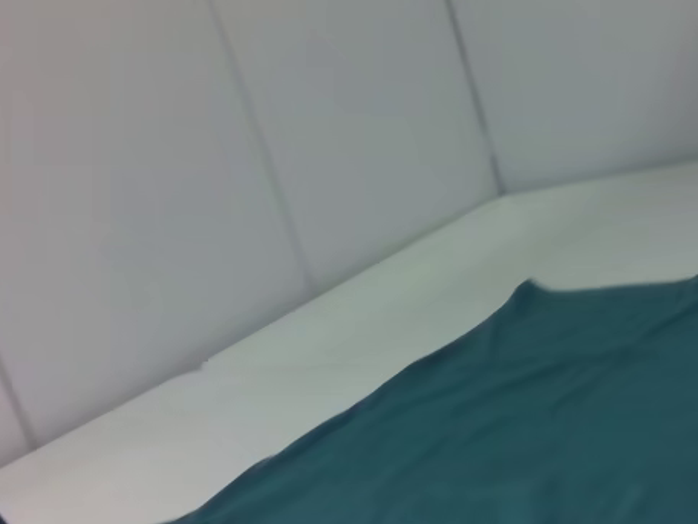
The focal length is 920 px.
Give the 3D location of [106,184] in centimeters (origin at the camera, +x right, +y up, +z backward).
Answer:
(-25.7, 8.2, -101.7)

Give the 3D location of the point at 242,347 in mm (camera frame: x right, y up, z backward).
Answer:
(-120, -97, -1059)

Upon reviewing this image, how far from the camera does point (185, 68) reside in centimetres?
108.4

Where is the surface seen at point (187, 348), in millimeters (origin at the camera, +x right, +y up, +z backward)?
(-183, -99, -1067)

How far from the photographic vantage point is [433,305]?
948 mm

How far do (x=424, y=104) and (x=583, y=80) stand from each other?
0.223m

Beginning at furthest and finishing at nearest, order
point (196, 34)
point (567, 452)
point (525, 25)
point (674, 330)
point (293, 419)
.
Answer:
1. point (525, 25)
2. point (196, 34)
3. point (293, 419)
4. point (674, 330)
5. point (567, 452)

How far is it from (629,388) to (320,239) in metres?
0.666

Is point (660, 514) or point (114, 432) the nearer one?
point (660, 514)

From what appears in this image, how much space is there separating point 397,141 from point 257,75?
232 mm

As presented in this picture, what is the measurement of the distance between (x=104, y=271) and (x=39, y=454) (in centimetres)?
20.1

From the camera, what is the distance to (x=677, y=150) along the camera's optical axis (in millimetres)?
1192

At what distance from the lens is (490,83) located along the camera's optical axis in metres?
1.348

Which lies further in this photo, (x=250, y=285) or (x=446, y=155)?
(x=446, y=155)

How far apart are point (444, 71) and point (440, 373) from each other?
708mm

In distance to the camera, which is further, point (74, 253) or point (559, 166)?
point (559, 166)

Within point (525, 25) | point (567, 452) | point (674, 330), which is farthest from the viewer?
point (525, 25)

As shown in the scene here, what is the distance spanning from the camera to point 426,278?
1078 millimetres

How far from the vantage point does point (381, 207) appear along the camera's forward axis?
4.156 feet

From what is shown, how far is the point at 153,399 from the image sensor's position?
970mm

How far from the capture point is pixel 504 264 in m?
1.016

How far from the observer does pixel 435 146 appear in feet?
4.369

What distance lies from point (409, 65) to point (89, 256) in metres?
0.537
